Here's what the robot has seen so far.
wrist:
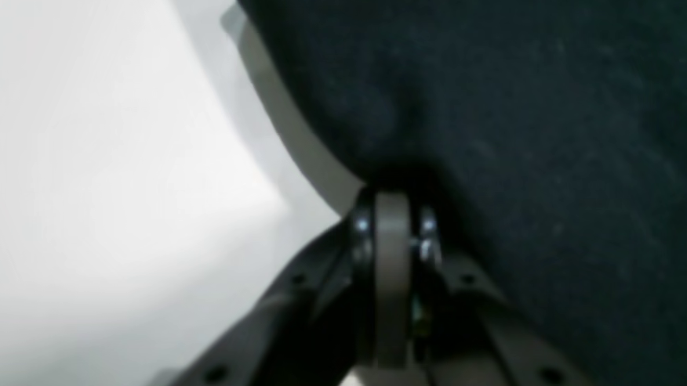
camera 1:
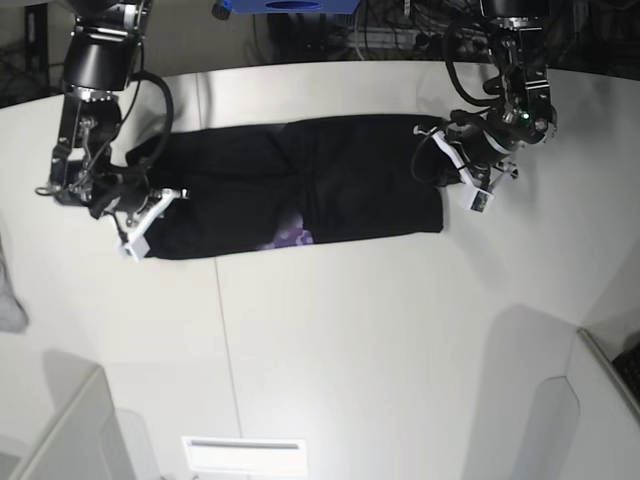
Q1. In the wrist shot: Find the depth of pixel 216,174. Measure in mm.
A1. 129 millimetres.

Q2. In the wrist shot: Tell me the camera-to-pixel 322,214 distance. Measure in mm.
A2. 130 millimetres.

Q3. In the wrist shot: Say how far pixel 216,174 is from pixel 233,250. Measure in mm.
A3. 23 millimetres.

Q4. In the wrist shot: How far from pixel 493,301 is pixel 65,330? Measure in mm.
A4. 114 millimetres.

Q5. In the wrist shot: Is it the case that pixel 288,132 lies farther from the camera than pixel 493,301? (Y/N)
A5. Y.

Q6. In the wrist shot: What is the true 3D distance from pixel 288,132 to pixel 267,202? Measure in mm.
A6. 22 millimetres.

